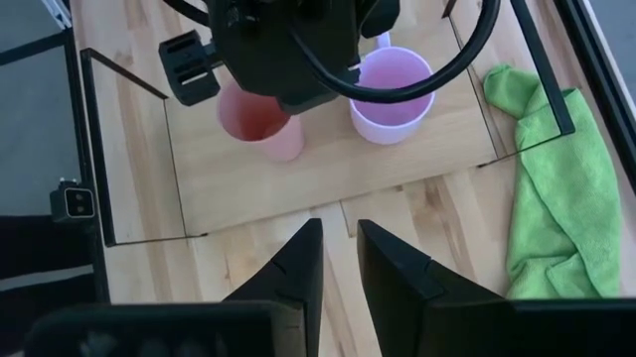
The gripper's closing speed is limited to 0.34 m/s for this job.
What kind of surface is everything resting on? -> Everything rests on a light wooden tabletop with a visible plank pattern.
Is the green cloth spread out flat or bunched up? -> It is loosely folded and rumpled rather than spread out flat.
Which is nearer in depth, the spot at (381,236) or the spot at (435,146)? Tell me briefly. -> The spot at (381,236) is in front.
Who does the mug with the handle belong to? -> The photo can't tell us that.
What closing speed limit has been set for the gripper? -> The gripper's closing speed is limited to 0.34 m/s.
